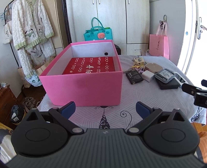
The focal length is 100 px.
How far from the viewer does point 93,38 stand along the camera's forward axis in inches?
37.09

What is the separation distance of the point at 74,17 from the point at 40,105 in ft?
3.472

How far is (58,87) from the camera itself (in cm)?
22.9

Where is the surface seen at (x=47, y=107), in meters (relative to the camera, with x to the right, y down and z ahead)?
(-0.186, 0.088, 0.264)

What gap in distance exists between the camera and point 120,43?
121.0cm

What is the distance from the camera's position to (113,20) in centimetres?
101.2

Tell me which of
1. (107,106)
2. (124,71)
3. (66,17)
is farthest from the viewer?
(66,17)

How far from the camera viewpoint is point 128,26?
3.513 feet

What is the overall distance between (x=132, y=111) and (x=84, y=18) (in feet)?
3.673

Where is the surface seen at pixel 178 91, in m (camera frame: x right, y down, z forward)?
(0.273, 0.039, 0.280)

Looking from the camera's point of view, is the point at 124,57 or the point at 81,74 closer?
the point at 81,74

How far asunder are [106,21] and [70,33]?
1.518ft

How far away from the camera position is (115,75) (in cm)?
20.5

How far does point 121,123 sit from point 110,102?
66 millimetres

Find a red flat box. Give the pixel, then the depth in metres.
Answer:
(89, 65), 0.403 metres

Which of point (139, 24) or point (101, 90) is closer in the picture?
point (101, 90)

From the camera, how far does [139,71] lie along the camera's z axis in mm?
383

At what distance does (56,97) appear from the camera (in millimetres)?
251
